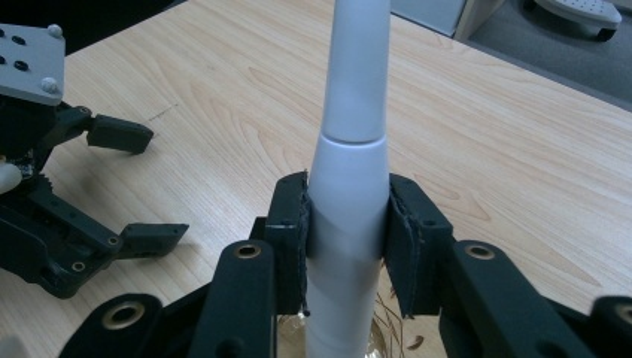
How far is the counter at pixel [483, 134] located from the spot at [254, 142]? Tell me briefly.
Around 19.4 centimetres, point to point.
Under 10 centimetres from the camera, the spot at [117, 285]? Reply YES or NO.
NO
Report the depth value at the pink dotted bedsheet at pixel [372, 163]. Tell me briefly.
This image doesn't seem to have a pink dotted bedsheet in it.
